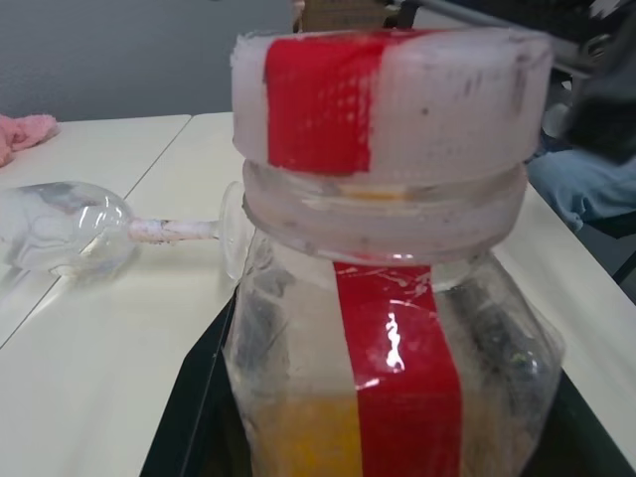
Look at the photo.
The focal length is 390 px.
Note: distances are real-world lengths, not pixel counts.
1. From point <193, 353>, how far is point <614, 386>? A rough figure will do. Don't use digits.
twenty-two centimetres
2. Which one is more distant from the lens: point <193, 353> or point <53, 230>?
point <53, 230>
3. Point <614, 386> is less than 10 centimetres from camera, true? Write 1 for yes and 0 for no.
0
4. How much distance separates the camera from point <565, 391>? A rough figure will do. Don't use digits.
six centimetres
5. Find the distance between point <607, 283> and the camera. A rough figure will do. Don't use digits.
twenty-six centimetres
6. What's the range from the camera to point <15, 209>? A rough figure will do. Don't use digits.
twenty-eight centimetres
